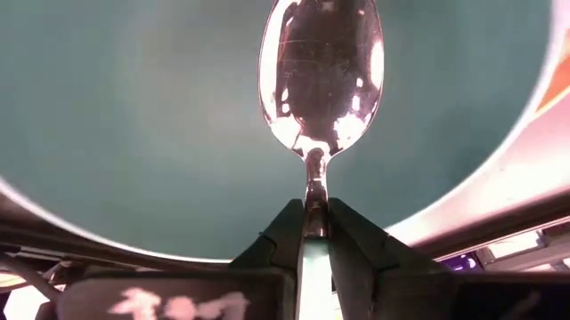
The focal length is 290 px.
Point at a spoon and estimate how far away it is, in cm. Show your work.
Location: (321, 57)
Opposite edges: (265, 119), (371, 119)
Size in the image = 371 - 265 = 106 px
Physical size: about 3.7 cm
Depth = focal length * physical size / size in the image = 290 * 3.7 / 106 = 10.1 cm
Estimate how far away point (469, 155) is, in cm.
11.6
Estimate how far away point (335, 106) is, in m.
0.099
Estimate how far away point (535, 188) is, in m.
0.331
